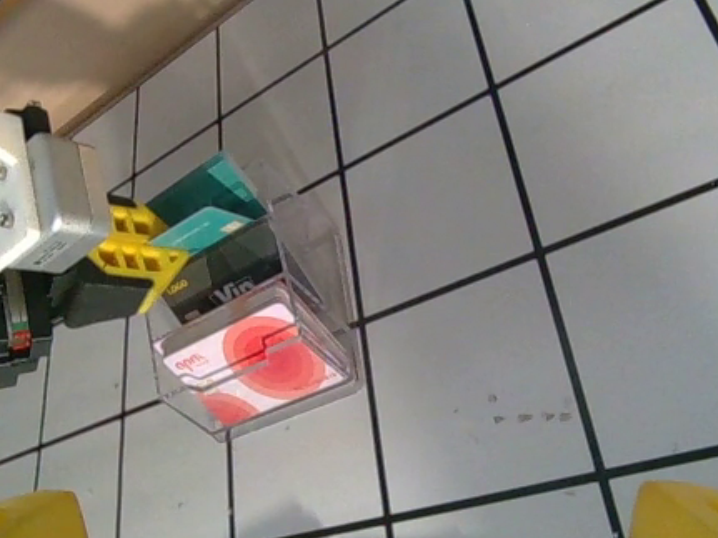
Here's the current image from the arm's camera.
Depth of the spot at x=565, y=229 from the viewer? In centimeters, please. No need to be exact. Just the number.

30

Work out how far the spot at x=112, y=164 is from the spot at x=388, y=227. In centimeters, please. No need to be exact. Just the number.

31

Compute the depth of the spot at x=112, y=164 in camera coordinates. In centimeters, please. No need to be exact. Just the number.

56

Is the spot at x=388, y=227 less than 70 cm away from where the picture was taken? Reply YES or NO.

YES

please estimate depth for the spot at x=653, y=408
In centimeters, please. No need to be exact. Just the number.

25

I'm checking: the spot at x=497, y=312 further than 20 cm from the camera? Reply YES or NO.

YES

